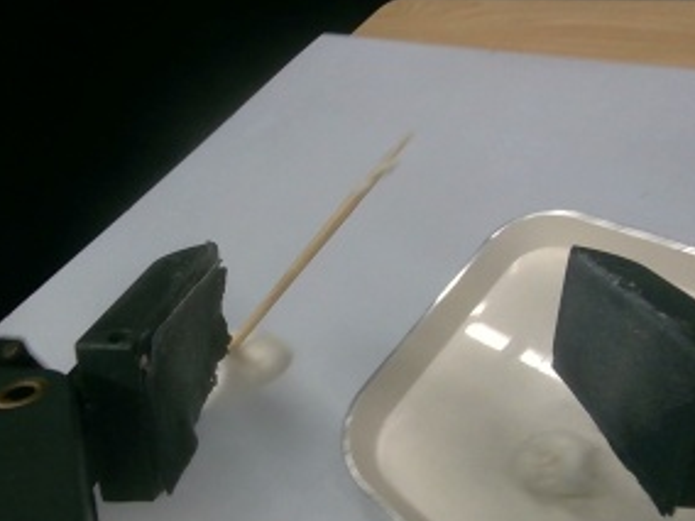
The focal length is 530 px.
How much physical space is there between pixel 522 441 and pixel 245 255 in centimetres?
20.9

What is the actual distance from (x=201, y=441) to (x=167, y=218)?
8.10 inches

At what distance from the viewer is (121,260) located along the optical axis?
408 millimetres

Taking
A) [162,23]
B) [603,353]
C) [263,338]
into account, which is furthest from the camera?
[162,23]

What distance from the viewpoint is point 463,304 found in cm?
24.7

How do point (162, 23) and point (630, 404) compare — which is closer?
point (630, 404)

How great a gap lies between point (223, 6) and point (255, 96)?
0.484m

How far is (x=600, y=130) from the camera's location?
0.957 ft

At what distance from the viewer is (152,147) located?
0.841 metres

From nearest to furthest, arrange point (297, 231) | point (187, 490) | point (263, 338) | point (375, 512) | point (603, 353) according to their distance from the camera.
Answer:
point (603, 353) → point (375, 512) → point (187, 490) → point (263, 338) → point (297, 231)

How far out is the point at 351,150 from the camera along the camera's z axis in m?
0.375

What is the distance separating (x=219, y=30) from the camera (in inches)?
34.35

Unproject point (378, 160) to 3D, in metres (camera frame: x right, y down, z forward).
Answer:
(0.020, -0.067, 0.355)

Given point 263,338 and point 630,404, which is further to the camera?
point 263,338

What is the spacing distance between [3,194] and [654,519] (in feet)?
2.662

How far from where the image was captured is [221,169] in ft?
1.416

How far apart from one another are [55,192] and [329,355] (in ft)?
2.172

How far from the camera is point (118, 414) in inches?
2.73

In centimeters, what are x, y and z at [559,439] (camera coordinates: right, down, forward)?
(7.9, 6.6, 20.0)

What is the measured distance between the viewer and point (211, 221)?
39.0cm

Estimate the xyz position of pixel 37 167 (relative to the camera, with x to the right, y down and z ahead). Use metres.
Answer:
(-0.439, -0.132, 0.739)

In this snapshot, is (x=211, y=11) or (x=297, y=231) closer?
(x=297, y=231)

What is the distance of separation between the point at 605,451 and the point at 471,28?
37.0 cm
